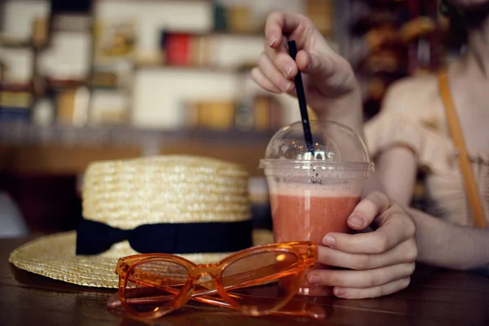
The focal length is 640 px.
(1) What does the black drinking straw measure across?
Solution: 0.6 cm.
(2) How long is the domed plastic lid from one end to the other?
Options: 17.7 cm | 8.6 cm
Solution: 8.6 cm
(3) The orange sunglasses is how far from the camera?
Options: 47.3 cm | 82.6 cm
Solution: 47.3 cm
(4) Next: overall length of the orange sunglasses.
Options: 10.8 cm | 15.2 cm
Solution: 15.2 cm
